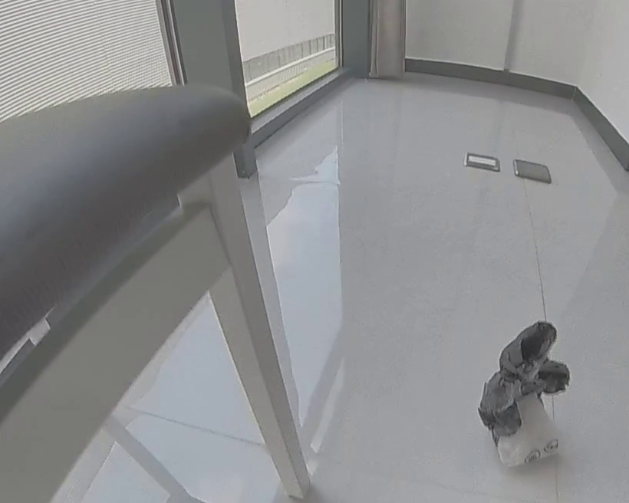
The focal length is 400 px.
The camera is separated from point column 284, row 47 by 169.1 centimeters.
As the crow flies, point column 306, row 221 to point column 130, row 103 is 79.2 centimeters.
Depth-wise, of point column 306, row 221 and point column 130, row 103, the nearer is point column 130, row 103.
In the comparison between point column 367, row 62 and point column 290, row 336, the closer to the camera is point column 290, row 336.
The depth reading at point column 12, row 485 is 10.0 centimeters.
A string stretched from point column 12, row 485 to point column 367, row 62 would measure 252.3 centimeters.
